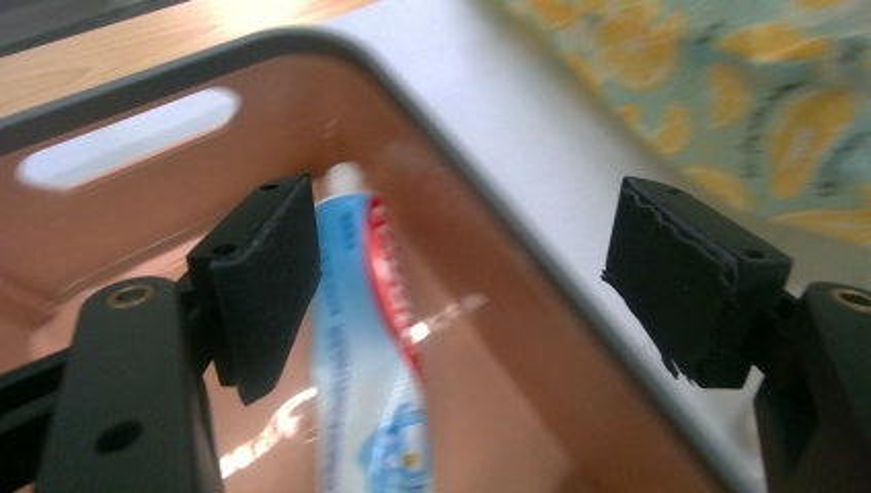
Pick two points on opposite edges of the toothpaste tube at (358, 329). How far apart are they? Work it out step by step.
True size ≈ 4.2 cm
Opposite edges: (314, 333), (408, 326)
Size in pixels = √((408 − 314)² + (333 − 326)²) = 94 px
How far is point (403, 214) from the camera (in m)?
0.229
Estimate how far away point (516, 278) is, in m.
0.165
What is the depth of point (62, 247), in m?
0.208
